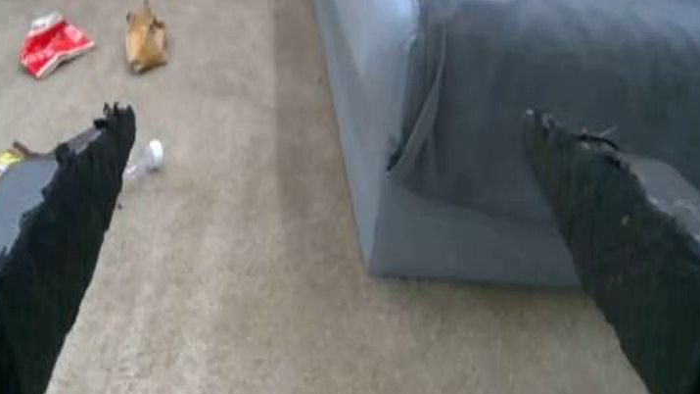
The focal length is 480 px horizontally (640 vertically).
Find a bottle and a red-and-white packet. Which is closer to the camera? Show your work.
Bottle: pixel (145, 161), depth ≈ 76.1 cm
Red-and-white packet: pixel (54, 40), depth ≈ 104.6 cm
Depths: 76.1 < 104.6
Answer: bottle
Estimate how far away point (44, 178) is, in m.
0.083
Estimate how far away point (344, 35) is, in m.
0.720
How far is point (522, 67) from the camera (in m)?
0.464
